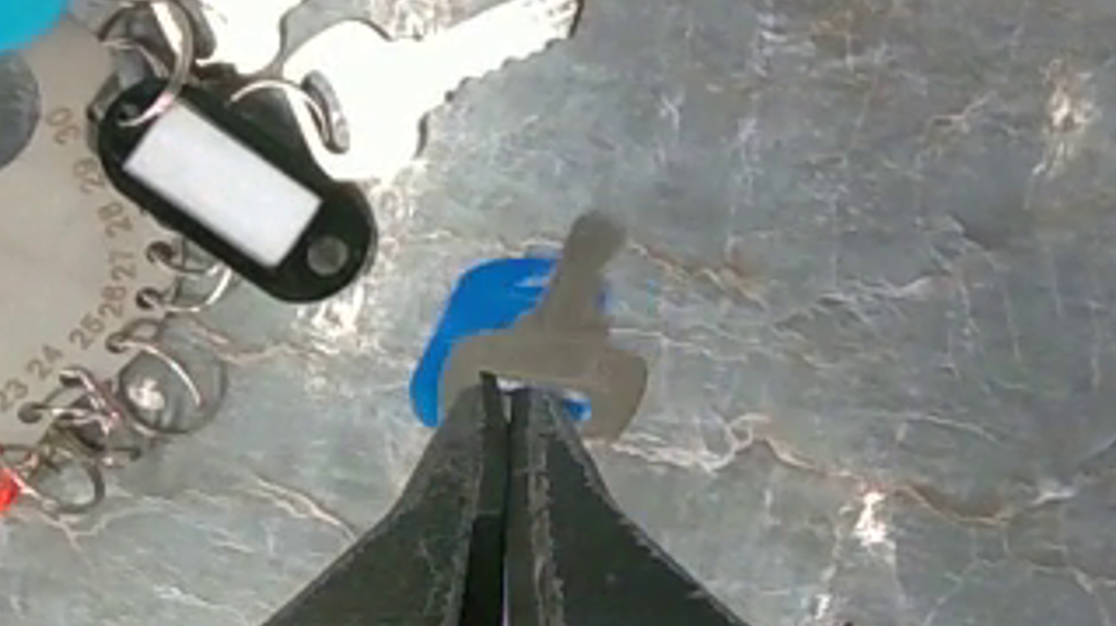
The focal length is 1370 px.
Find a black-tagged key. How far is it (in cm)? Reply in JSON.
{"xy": [229, 176], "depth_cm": 22.3}
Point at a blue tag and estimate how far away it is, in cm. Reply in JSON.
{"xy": [502, 292], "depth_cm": 22.5}
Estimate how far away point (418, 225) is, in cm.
22.7
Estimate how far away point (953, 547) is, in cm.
21.4
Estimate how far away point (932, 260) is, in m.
0.20
